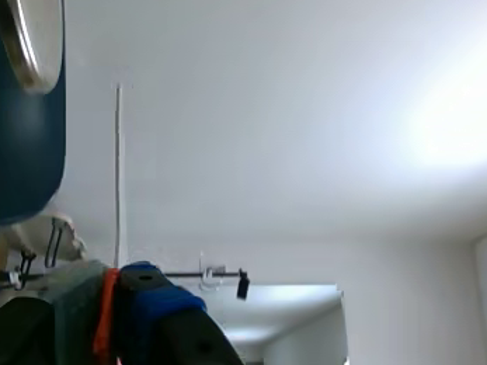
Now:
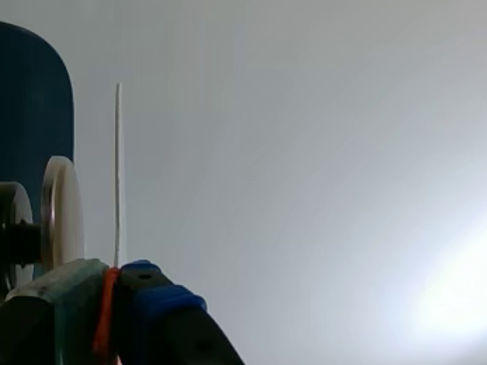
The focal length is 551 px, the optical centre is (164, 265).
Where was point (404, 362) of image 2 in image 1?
[411, 181]
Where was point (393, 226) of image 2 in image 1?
[417, 31]
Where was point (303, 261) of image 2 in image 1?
[315, 73]
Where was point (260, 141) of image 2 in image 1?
out of view
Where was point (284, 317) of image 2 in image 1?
[291, 135]
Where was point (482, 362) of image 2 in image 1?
out of view
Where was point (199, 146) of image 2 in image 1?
out of view
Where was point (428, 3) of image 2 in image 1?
out of view
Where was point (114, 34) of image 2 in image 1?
out of view
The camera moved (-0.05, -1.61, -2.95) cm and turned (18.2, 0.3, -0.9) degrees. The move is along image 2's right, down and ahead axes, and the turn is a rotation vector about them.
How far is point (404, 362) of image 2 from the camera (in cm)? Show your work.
In image 1: (411, 181)
Lens distortion: small
Without the rotation = (411, 181) rotated by (-18.2, -0.3, 0.9) degrees = (408, 361)
Parallax in x = 408 − 404 = 4 px, too small to triangulate
Estimated depth ≈ 209.4 cm
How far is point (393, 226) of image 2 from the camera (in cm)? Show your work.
In image 1: (417, 31)
Lens distortion: small
Without the rotation = (417, 31) rotated by (-18.2, -0.3, 0.9) degrees = (397, 222)
Parallax in x = 397 − 393 = 4 px, too small to triangulate
Estimated depth ≈ 147.1 cm
